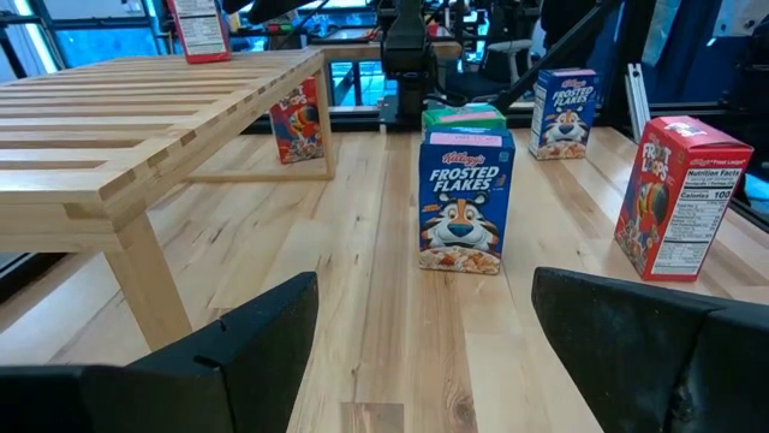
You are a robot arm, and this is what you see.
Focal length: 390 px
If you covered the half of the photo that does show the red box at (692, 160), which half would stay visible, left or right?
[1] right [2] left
2

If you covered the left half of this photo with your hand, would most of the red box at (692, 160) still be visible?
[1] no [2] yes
2

